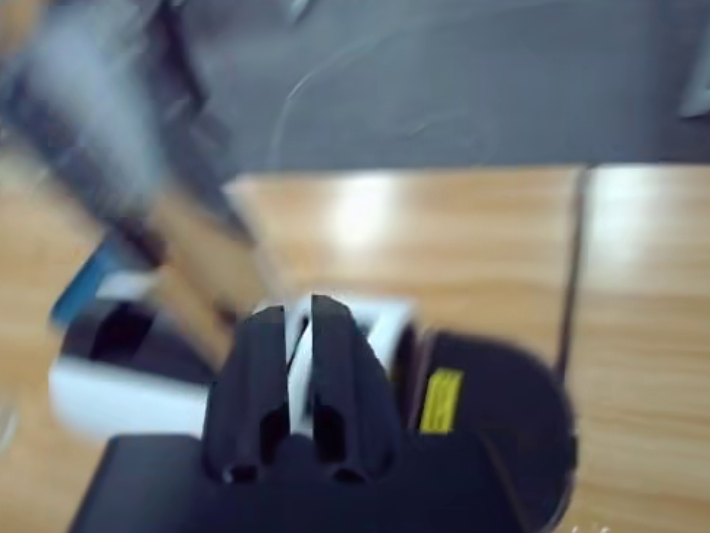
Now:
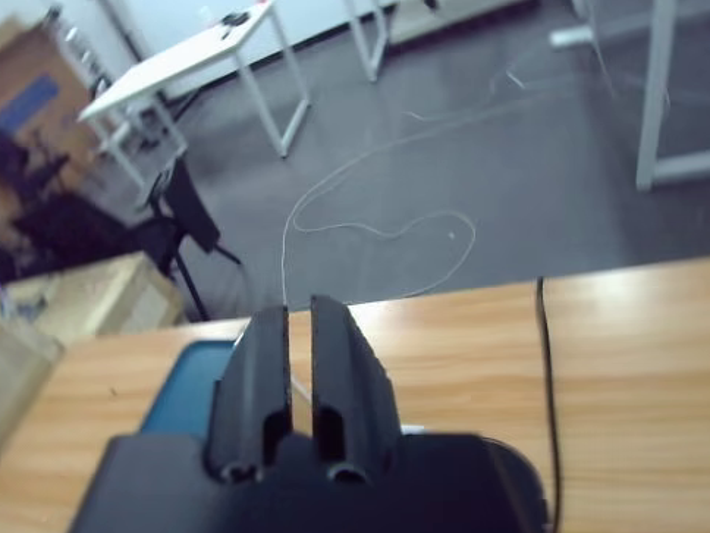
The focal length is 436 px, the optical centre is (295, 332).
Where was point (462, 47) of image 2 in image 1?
out of view
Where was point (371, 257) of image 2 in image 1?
[375, 151]
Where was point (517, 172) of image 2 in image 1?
[555, 74]
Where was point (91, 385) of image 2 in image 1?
[20, 239]
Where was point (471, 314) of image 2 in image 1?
[486, 202]
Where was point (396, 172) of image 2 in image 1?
[420, 55]
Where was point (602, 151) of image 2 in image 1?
[653, 66]
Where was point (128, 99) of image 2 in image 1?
out of view
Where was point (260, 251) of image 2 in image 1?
[252, 128]
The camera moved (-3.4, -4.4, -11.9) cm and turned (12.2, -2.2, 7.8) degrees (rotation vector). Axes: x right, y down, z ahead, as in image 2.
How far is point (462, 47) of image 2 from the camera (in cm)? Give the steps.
Match in image 1: out of view, so can't triangulate
Depth by eye ≈ 297.6 cm
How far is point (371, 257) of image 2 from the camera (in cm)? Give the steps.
Match in image 1: (375, 151)
Lens distortion: small
Without the rotation = (375, 151) rotated by (-12.2, 2.2, -7.8) degrees = (369, 242)
Shift in y = 242 − 257 = -15 px
Pixels from centre = 242 − 332 = -90 px
Depth = (focal length × move down − pixels from centre × move ahead) / shift = (436 × (-4.4) − (-90) × (-11.9)) / (-15) = (-1918.4 − 1071) / (-15) = -2989.4 / (-15) = 199.3 cm
